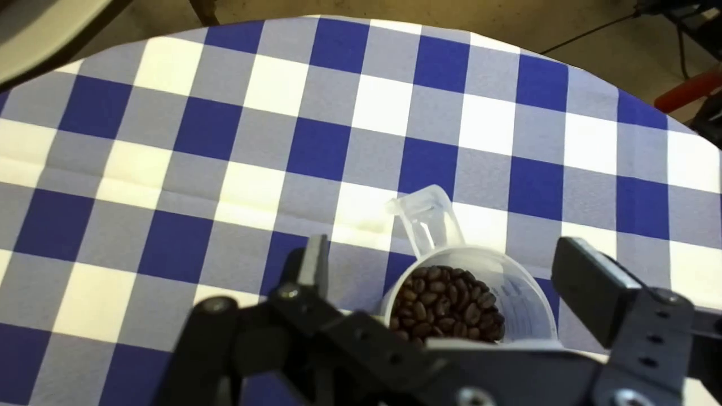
Which lies at the greater depth: point 704,56 or point 443,131? point 704,56
What's the camera depth reading for point 485,326, in inches? Roughly is fine. Number only. 9
Is point 478,379 nearer the camera than point 533,26 is? (Y/N) Y
Depth check: is point 426,60 in front of point 497,356 from the camera's point of view? (Y/N) N
